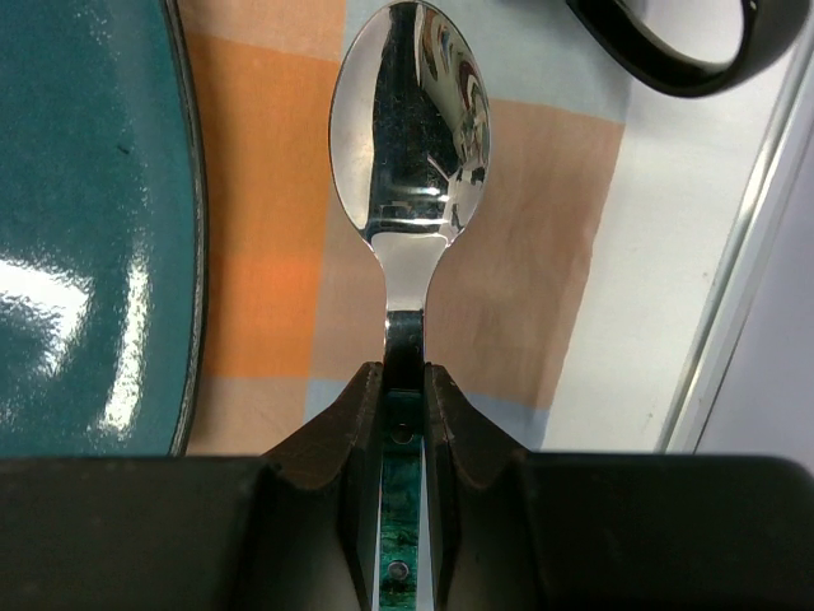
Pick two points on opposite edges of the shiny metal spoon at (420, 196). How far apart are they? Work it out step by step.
Actual size ≈ 3.6 cm
Edge pixels: (340, 196), (480, 196)
Apparent size = 480 - 340 = 140 px
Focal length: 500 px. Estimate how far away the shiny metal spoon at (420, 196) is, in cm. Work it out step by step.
Distance from the camera = focal length · actual size / apparent size = 500 · 3.6 / 140 = 12.9 cm
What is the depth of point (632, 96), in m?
0.170
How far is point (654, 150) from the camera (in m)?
0.178
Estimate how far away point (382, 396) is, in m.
0.126
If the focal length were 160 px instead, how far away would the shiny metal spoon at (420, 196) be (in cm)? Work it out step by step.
Distance from the camera = focal length · actual size / apparent size = 160 · 3.6 / 140 = 4.1 cm
